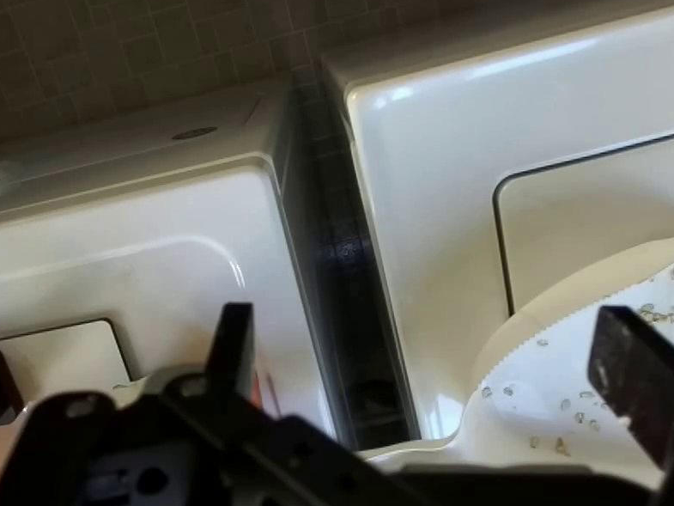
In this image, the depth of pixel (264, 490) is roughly 8.9 centimetres.
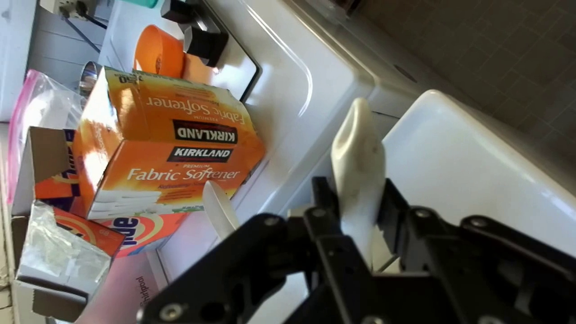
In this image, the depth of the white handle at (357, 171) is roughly 14.7 centimetres.
